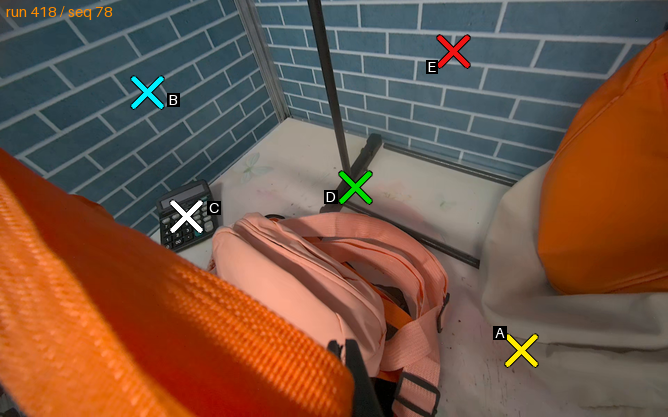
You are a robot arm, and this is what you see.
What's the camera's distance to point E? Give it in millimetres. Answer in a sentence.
Point E appears at a camera distance of 409 millimeters.

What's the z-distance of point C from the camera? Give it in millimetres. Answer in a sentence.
Point C appears at a camera distance of 515 millimeters.

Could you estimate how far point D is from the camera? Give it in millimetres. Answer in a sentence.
Point D has a depth from the camera of 521 millimeters.

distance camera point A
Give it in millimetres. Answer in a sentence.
Point A sits 246 millimeters from the camera.

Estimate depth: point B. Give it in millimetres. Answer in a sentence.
The distance from the camera to point B is 489 millimeters.

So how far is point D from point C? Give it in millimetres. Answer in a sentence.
Point D and point C sit about 377 millimeters from each other.

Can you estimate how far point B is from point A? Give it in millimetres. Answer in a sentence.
As the crow flies, point A to point B is 736 millimeters.

